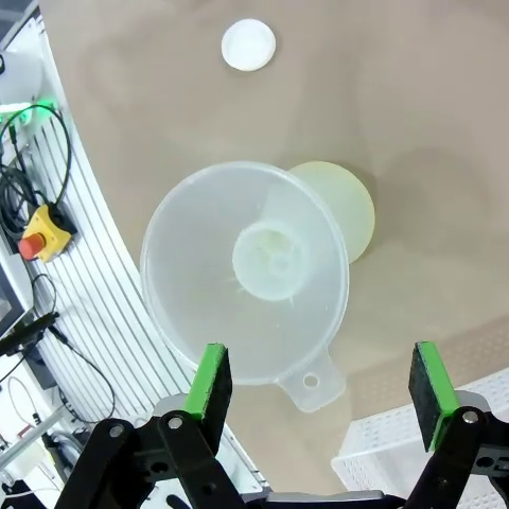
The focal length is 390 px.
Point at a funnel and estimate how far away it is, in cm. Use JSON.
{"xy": [245, 257], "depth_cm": 21.6}
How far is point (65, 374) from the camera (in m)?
0.734
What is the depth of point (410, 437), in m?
0.340
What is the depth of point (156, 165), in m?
0.395
